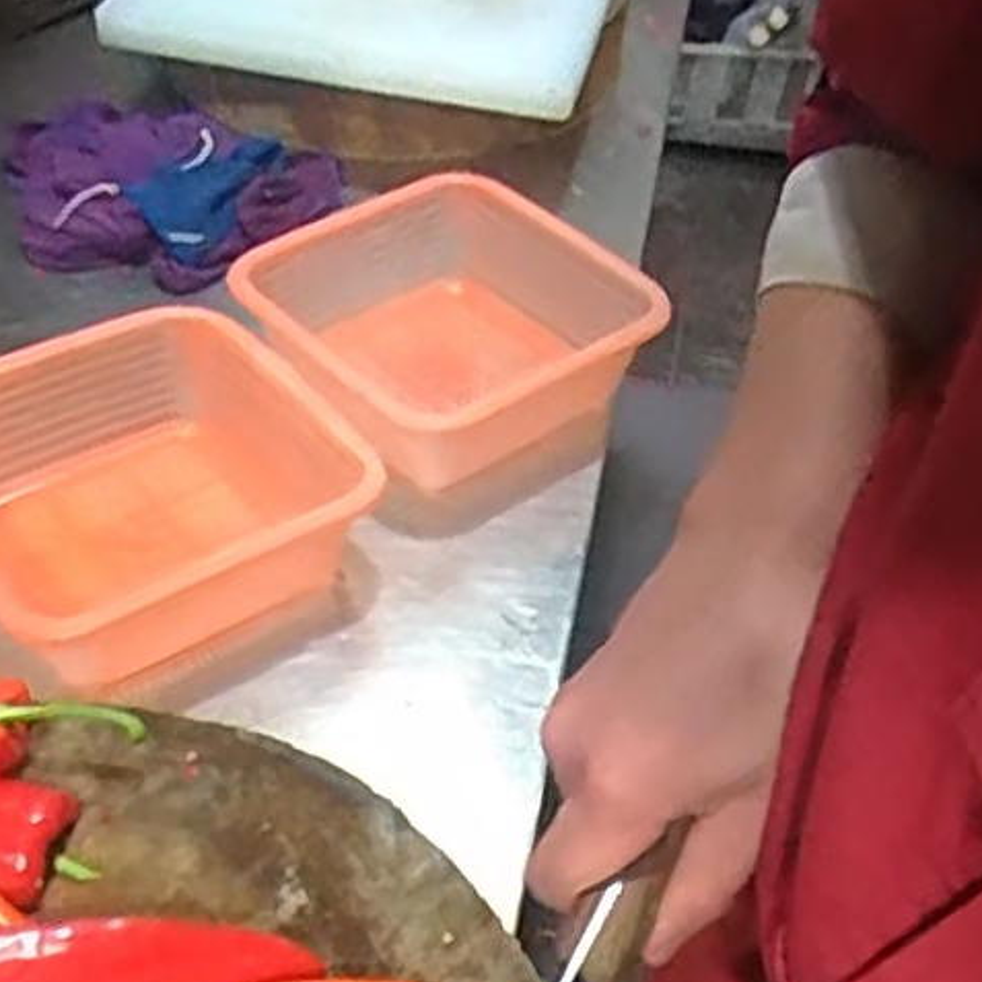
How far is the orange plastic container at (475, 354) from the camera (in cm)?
80.7
